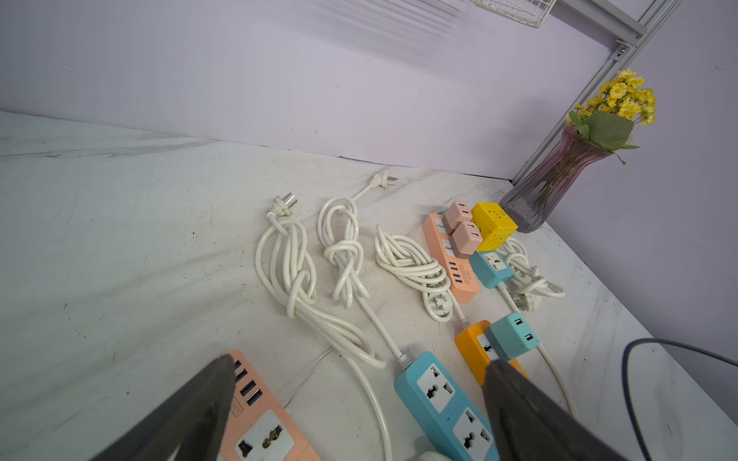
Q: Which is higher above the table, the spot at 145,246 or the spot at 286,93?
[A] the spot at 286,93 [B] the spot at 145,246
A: A
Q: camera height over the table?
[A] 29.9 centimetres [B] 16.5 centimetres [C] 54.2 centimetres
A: A
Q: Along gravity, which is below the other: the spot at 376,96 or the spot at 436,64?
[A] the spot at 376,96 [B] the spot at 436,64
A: A
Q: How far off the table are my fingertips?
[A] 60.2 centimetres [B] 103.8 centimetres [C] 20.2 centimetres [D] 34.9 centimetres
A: C
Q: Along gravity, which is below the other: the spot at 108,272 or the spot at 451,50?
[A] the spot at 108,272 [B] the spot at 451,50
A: A
